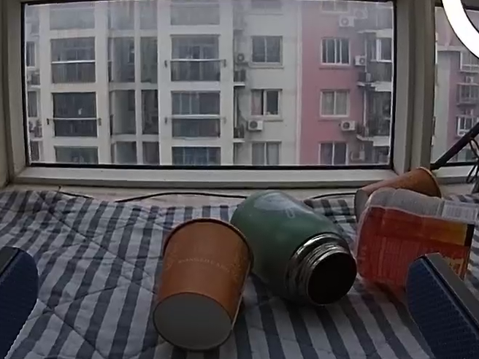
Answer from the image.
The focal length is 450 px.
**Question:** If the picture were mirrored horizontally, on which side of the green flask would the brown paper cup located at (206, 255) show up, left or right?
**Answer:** right

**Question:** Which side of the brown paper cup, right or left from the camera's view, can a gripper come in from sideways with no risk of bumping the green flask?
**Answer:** left

